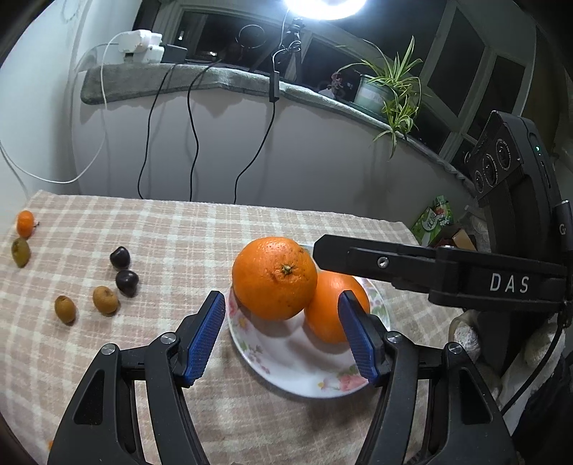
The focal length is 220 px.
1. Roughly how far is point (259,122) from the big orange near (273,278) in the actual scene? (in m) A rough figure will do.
Approximately 0.38 m.
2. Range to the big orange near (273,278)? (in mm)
167 mm from the camera.
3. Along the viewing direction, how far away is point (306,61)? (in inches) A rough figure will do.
About 35 in.
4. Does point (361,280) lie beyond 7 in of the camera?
Yep
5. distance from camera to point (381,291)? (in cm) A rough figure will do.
About 31 cm from the camera.
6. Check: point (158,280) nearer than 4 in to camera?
Nope
